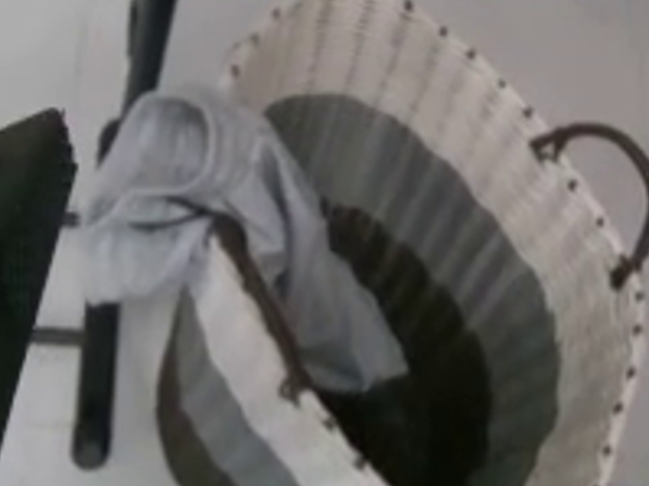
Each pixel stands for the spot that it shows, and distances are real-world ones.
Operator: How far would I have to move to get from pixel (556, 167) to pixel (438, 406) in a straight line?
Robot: 37.1 centimeters.
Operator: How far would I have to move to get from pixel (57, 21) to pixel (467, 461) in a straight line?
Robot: 76.0 centimeters.
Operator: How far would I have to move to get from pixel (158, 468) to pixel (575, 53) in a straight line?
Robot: 85.7 centimeters.
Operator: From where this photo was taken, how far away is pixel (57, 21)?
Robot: 136.7 centimeters.
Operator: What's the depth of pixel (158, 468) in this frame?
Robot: 116.2 centimeters.
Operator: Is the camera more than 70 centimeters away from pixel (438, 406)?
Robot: Yes.
